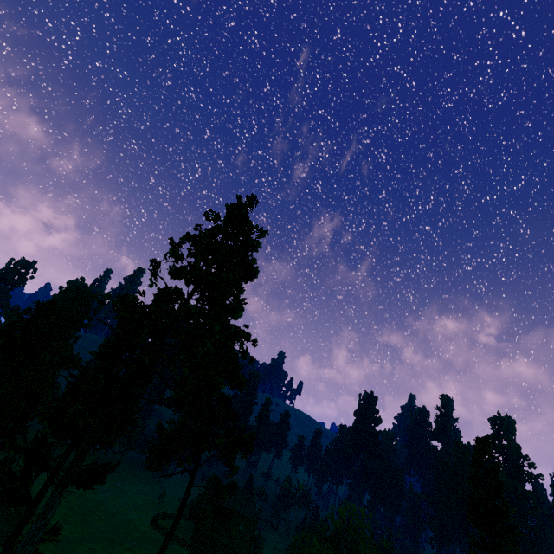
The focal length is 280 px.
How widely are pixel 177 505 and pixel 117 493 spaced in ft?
54.4

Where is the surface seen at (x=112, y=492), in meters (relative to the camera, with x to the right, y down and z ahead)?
(-40.45, 53.05, 68.31)

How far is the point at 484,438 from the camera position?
3422 cm

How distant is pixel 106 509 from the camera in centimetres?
5772

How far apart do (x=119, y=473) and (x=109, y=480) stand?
6.05m

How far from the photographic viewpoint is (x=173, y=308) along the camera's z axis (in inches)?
969

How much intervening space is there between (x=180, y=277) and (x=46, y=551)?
4489 cm

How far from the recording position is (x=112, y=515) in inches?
2197

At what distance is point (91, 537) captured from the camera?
149 feet

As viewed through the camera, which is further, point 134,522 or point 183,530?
point 183,530

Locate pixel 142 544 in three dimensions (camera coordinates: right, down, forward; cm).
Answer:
(-2282, 4543, 4697)

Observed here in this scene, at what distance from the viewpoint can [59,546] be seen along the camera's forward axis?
132 ft

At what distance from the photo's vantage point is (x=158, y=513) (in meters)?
62.2

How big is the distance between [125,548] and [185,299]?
155ft

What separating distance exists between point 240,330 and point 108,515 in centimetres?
5474

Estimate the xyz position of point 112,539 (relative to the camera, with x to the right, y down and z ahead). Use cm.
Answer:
(-2731, 4375, 4612)

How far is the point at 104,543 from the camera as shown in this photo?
4466cm

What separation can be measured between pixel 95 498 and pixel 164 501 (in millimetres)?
20079

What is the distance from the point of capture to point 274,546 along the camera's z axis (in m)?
73.9
